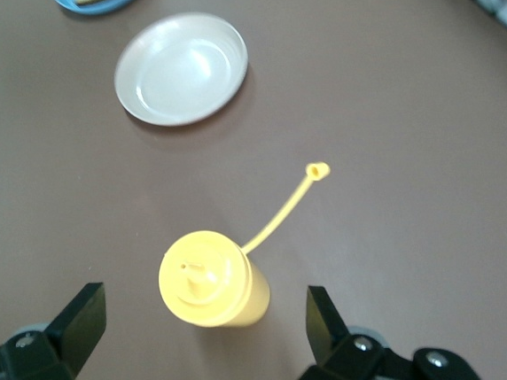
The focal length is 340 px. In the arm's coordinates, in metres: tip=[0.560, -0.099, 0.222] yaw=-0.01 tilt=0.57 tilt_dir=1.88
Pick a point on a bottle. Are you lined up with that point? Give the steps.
Bottle: at (207, 281)
Spot straight below the gripper: (232, 300)
Gap right in the picture ≈ -0.014 m
Gap up in the picture ≈ 0.012 m
Picture right, in the arm's axes = (cos(yaw), sin(yaw)) = (cos(-0.01), sin(-0.01)) = (1.000, -0.010)
Picture up, in the arm's axes = (-sin(yaw), cos(yaw)) = (0.010, 1.000)
Move = gap right · picture right + gap up · picture up = -0.014 · (1.000, -0.010) + 0.012 · (0.010, 1.000) = (-0.014, 0.012) m
Goal = tip + move = (0.560, -0.099) + (-0.014, 0.012) = (0.546, -0.087) m
Length of the move = √((-0.014)² + 0.012²) = 0.018 m
Lined up (within 0.02 m)? 0.018 < 0.02, so yes
